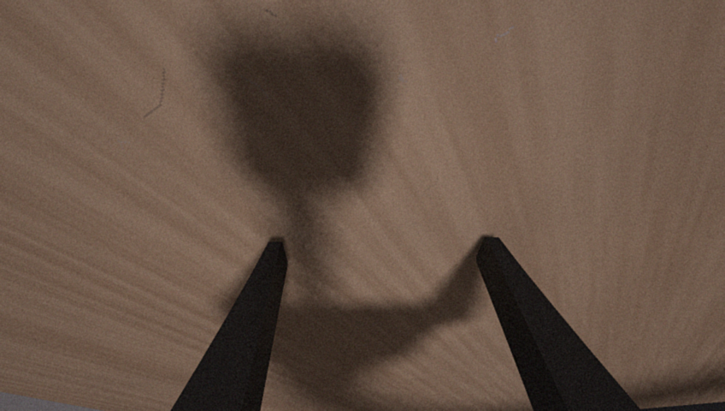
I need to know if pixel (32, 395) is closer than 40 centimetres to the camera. Yes
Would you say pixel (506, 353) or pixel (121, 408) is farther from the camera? Pixel (121, 408)
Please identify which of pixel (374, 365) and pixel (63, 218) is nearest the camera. Pixel (63, 218)
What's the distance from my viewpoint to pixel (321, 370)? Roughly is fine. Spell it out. Nineteen centimetres
